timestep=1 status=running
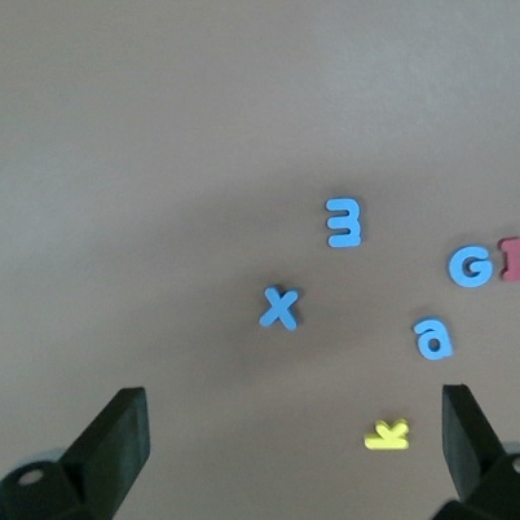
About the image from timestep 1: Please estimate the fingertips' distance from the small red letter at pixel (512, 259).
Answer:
Straight-line range from the fingertips to the small red letter at pixel (512, 259): 270 mm.
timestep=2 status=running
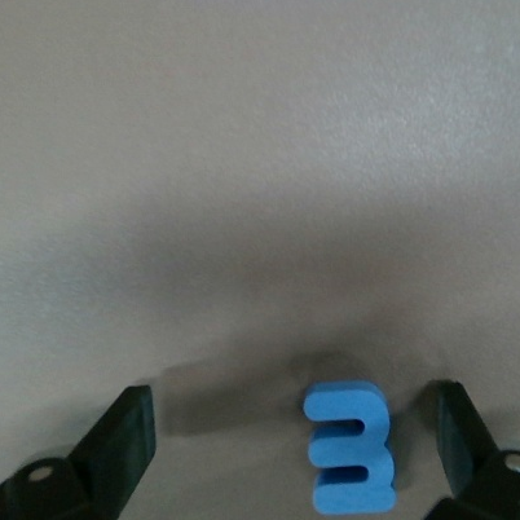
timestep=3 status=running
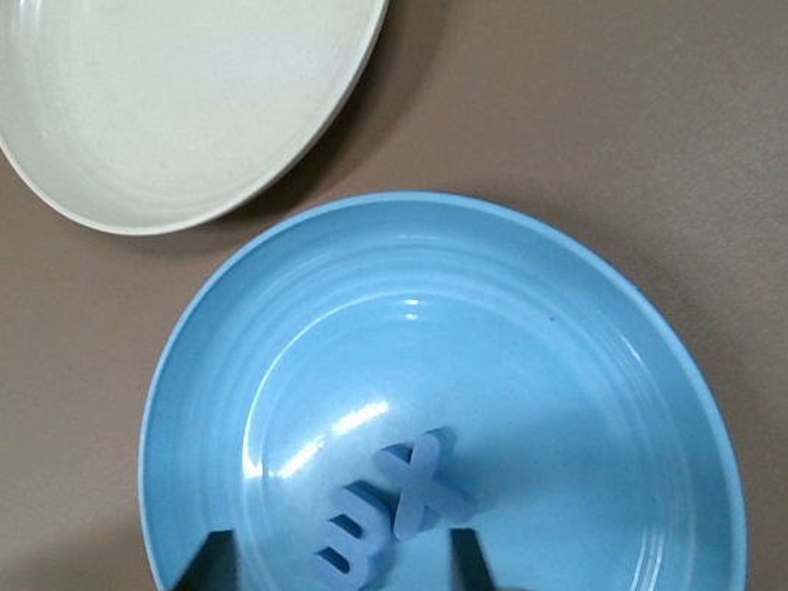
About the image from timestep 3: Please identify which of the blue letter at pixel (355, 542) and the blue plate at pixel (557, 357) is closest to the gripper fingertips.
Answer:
Between the blue letter at pixel (355, 542) and the blue plate at pixel (557, 357), the end effector is closest to the blue letter.
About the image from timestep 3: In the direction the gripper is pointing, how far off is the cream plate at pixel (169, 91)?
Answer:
Ignoring sideways offset, the cream plate at pixel (169, 91) is ahead of the fingertips along the tool axis by 85 mm.
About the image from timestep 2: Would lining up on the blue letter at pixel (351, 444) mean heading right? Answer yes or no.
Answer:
Yes
